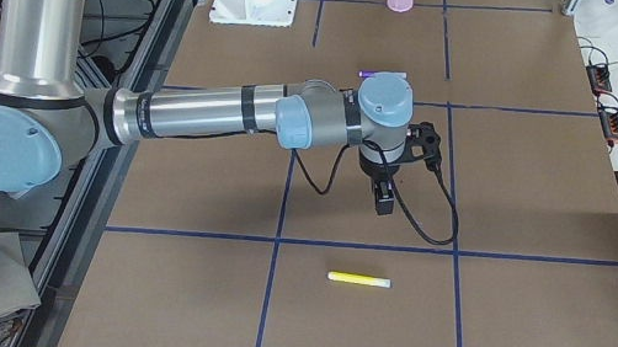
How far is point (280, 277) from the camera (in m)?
0.98
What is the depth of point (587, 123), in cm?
120.9
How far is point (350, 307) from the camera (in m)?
0.94
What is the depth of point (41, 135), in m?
0.56
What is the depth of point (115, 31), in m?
2.42
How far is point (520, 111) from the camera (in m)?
1.23
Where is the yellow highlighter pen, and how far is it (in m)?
(340, 277), 0.970 m
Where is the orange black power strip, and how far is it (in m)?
(612, 119), 1.292 m
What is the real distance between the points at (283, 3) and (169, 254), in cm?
82.0
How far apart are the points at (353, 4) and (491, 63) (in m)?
0.48
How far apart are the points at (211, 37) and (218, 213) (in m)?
0.58
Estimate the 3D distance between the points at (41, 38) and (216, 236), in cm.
59.5
